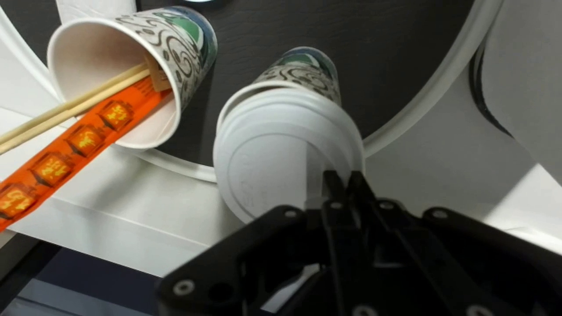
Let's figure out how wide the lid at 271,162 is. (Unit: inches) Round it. My estimate is 3 in.
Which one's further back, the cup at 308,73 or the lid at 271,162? That would be the cup.
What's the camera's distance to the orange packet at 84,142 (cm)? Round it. It's roughly 22 cm from the lens.
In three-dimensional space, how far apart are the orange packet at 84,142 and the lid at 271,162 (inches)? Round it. Best guess: 5 in.
